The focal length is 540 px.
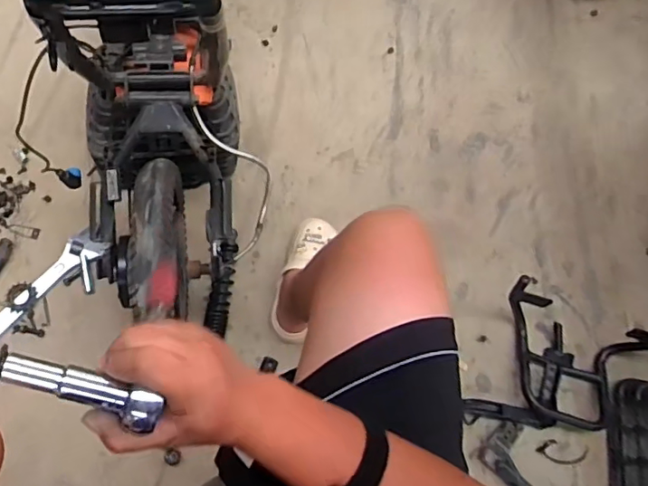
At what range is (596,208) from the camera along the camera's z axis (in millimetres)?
1380

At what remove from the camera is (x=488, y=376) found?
46.38 inches

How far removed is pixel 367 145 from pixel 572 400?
68.5 centimetres

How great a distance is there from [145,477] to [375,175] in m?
0.81

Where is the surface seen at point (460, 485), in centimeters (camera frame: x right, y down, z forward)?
(10.2, 18.9, 45.3)

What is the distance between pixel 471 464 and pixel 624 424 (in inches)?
12.09

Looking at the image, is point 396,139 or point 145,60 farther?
point 396,139

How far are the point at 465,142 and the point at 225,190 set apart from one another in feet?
2.23

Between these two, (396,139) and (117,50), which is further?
(396,139)

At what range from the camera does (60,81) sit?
3.774 feet

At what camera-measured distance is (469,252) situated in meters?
1.25

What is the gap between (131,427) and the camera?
13.48 inches

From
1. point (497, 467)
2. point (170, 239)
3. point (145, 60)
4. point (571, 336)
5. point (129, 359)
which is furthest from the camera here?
point (571, 336)

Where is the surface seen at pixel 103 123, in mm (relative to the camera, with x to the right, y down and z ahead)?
(-438, -237, 1010)

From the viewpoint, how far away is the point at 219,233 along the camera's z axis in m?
0.93

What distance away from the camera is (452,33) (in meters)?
1.49

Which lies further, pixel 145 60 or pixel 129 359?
pixel 145 60

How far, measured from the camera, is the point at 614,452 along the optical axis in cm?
114.7

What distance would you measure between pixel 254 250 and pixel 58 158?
501 mm

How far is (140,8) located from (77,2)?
68mm

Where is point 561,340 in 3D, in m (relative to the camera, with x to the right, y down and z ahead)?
(0.480, 0.201, 1.232)

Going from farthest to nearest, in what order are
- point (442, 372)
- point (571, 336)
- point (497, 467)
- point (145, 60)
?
1. point (571, 336)
2. point (497, 467)
3. point (145, 60)
4. point (442, 372)

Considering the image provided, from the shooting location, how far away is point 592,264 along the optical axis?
1292 millimetres
